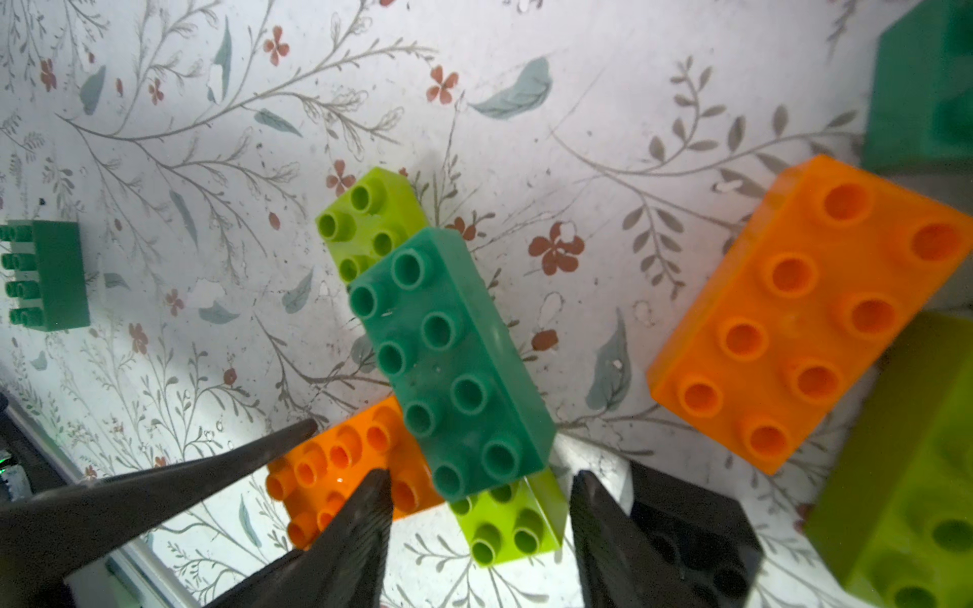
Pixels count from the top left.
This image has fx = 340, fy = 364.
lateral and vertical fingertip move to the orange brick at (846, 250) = right: 77 millimeters and up: 64 millimeters
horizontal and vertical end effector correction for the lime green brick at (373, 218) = left: 36 millimeters and up: 61 millimeters
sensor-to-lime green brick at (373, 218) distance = 108 millimeters
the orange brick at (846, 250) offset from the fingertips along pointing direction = 7 millimeters
